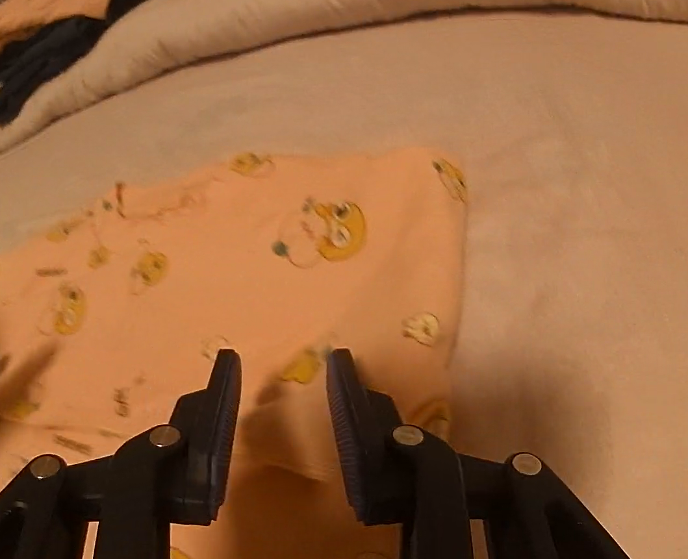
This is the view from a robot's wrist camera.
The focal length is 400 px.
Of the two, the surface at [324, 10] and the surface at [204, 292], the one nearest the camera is the surface at [204, 292].
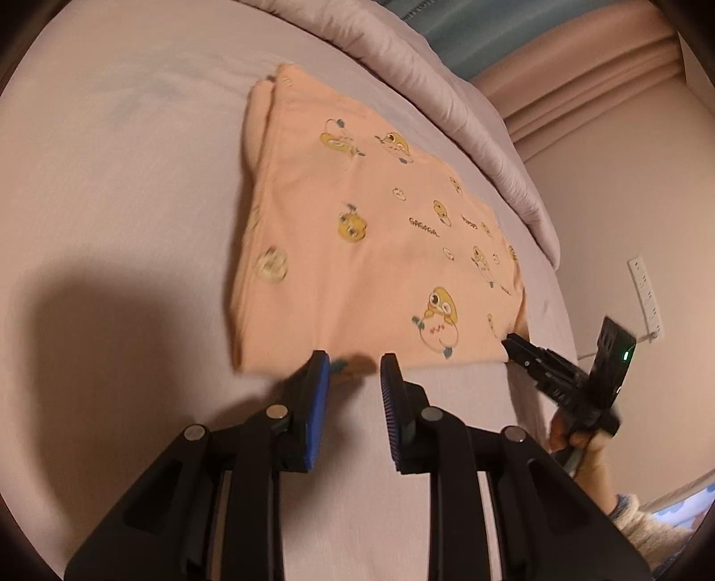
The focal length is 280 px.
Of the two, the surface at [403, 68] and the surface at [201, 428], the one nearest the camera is the surface at [201, 428].
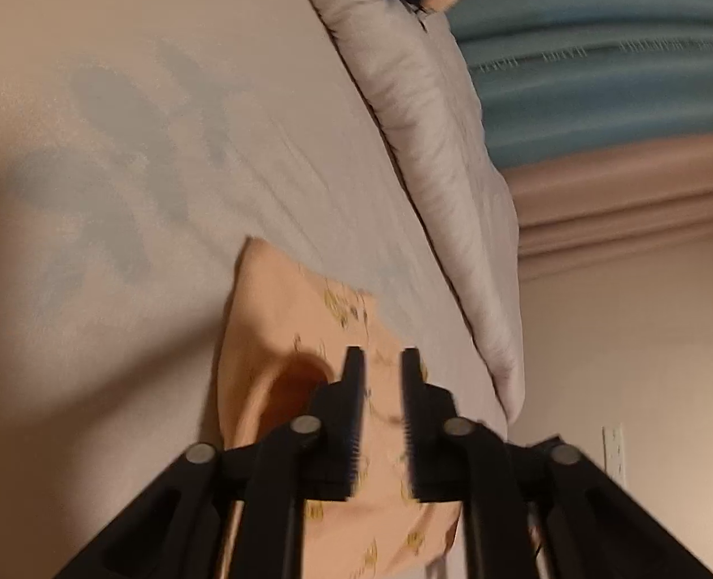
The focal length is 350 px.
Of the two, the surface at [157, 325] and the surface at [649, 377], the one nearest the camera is the surface at [157, 325].
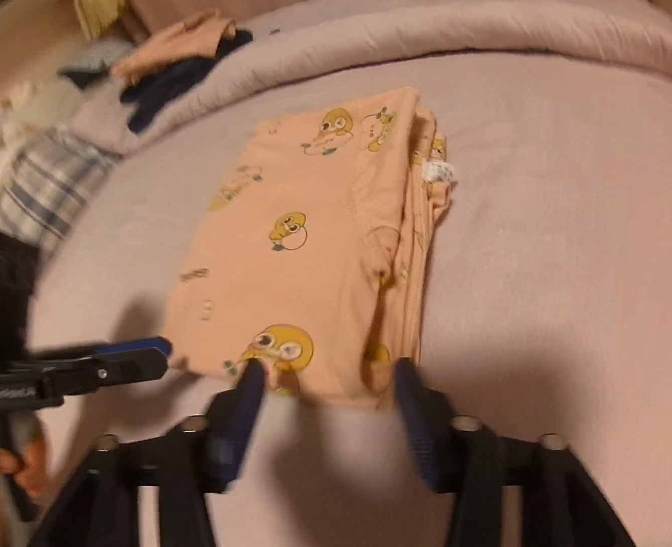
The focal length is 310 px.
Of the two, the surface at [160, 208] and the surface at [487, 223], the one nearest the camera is the surface at [487, 223].
